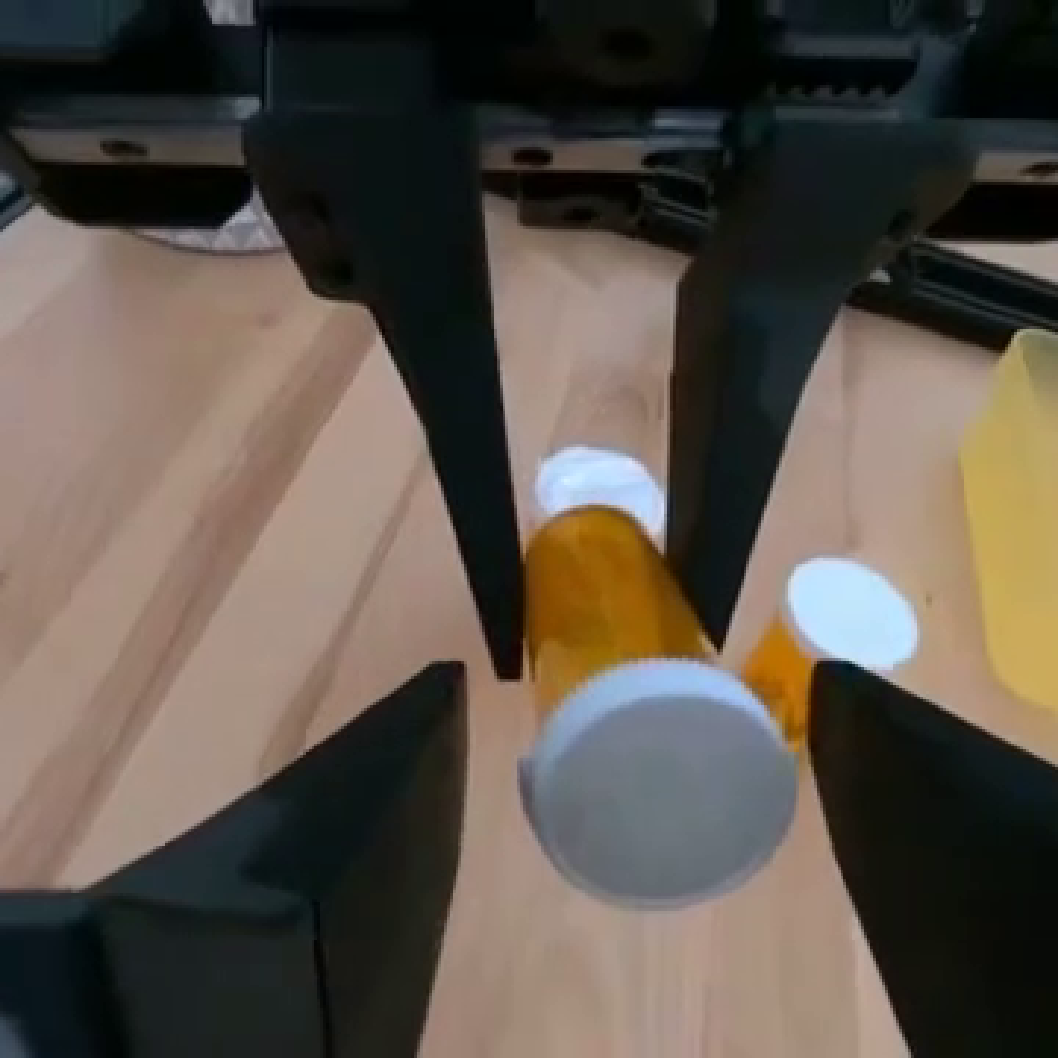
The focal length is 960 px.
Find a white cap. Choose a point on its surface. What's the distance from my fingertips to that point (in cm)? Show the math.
Where the fingertips would meet: at (636, 696), depth ≈ 10.9 cm
White cap: at (662, 762), depth ≈ 9.2 cm
Ahead = object depth − fingertip depth = 9.2 − 10.9 = -1.7 cm
Right of the fingertips ≈ 0.1 cm
Down from the fingertips ≈ 0.4 cm
Total distance = √(ahead² + right² + down²) = √((-1.7)² + 0.1² + 0.4²) = 1.7 cm
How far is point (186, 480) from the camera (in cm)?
36.8
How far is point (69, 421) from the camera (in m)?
0.376
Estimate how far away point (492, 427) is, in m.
0.131
